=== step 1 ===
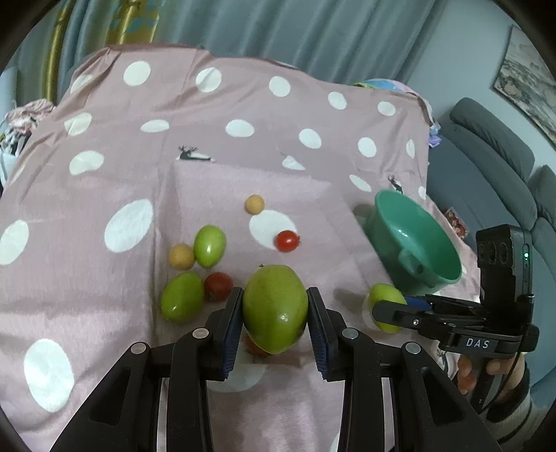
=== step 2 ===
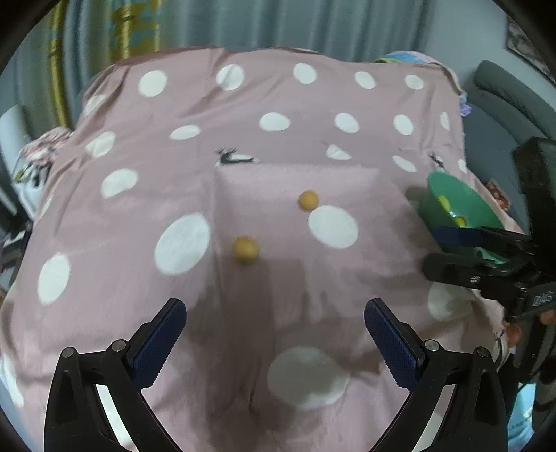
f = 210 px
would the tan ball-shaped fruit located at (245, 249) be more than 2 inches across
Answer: No.
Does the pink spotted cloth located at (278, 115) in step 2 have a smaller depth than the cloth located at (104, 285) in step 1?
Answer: No.
